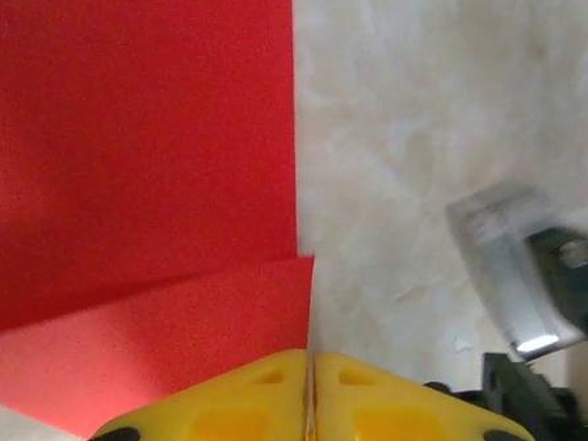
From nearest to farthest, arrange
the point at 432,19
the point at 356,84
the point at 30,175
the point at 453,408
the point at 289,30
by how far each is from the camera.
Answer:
the point at 453,408 → the point at 30,175 → the point at 289,30 → the point at 356,84 → the point at 432,19

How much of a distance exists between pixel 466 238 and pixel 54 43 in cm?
11.0

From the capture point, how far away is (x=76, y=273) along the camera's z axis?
0.118m

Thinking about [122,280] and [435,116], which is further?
[435,116]

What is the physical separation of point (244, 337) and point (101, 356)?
0.135ft

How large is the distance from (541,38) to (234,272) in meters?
0.211

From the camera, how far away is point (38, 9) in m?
0.106

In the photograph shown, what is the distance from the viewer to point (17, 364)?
112 millimetres

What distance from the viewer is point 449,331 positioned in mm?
225

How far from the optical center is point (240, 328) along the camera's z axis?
0.149m

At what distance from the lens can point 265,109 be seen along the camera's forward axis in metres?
0.147

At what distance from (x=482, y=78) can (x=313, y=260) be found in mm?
121

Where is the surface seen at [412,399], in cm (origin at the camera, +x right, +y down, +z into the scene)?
(1.7, 2.5, 7.3)

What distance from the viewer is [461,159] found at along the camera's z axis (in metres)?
0.217

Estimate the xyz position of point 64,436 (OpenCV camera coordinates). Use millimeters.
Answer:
(-52, 49, 121)

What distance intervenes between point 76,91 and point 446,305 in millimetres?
170

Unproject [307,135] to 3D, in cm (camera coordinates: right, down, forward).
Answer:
(0.4, -2.6, 15.9)

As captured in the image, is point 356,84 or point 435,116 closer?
point 356,84

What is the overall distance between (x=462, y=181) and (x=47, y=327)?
6.65 inches

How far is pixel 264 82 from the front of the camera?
0.146 metres

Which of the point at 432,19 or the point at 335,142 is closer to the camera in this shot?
the point at 335,142

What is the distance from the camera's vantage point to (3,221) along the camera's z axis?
106 millimetres

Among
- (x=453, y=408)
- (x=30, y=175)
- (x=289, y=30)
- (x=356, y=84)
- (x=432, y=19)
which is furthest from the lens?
(x=432, y=19)
